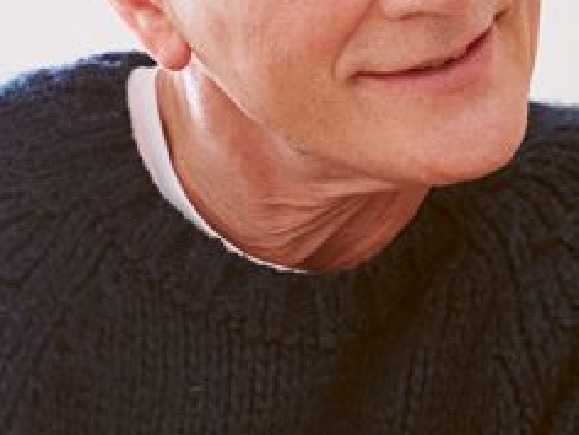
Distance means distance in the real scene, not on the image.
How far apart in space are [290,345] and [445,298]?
91 millimetres

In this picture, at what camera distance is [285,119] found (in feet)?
4.67

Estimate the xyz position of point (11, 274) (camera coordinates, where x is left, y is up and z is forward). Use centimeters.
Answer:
(15, -3, 149)

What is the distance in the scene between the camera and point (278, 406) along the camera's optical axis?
4.85 feet

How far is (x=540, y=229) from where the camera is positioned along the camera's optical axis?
150 cm

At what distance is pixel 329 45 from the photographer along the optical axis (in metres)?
1.38

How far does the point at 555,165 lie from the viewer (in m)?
1.52

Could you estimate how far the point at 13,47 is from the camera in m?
3.50

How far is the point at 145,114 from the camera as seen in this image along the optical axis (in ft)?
5.11

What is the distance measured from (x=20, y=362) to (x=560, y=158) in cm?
32

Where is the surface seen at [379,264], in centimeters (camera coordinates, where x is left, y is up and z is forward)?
(-5, -3, 150)

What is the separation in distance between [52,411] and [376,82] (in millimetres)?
264

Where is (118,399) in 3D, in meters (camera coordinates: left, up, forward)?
(0.09, -0.10, 1.49)

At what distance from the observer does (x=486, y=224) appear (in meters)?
1.51

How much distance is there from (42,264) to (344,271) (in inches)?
6.5

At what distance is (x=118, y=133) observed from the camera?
5.10 ft
